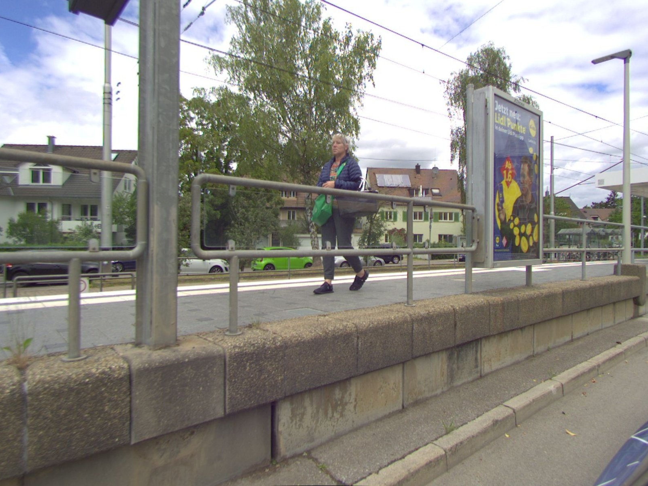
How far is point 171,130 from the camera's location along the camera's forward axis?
82.4 inches

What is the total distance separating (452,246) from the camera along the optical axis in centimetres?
385

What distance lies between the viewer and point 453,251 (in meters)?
3.90

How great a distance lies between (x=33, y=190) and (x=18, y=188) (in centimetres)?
134

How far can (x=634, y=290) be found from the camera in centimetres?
678

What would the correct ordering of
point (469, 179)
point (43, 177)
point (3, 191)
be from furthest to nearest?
point (43, 177), point (3, 191), point (469, 179)

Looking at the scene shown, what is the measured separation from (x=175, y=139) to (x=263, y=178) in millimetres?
572

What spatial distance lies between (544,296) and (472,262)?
3.43 ft

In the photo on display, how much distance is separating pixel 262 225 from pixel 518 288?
11.4 ft

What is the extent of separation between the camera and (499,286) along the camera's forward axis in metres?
4.80

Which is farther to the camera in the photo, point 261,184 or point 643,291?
point 643,291

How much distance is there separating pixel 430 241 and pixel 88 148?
45.6 metres

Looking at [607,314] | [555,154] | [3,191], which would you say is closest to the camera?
[607,314]

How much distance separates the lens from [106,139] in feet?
45.6

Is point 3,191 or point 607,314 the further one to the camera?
point 3,191

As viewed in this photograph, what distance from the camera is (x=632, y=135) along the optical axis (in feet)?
24.3

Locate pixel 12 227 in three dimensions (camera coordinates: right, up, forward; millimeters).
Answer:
(-22968, 1139, 29543)

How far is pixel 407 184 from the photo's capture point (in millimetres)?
21923

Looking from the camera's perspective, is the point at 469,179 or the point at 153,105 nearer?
the point at 153,105

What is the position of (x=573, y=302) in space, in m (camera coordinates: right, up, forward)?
(3.16, -0.73, 5.12)

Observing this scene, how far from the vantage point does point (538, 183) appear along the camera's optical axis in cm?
499

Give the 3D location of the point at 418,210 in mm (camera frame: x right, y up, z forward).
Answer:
(804, 265, 3405)

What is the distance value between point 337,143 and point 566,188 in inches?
1259
